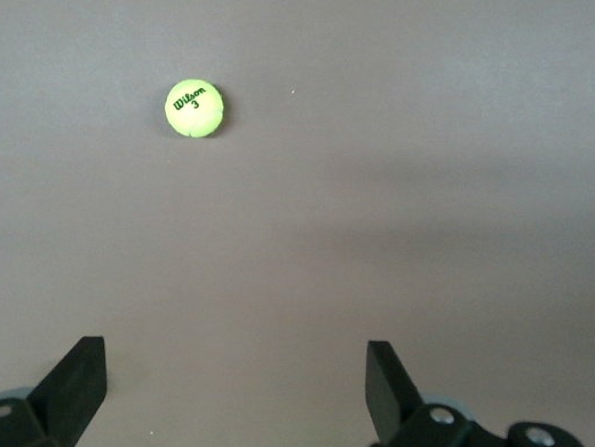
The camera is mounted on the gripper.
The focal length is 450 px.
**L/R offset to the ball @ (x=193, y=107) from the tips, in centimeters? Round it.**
7 centimeters to the left

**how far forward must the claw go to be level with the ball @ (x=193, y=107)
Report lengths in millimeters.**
approx. 358 millimeters

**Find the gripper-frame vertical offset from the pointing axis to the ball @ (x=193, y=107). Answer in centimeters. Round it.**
13 centimeters up

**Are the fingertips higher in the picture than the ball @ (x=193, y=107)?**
no

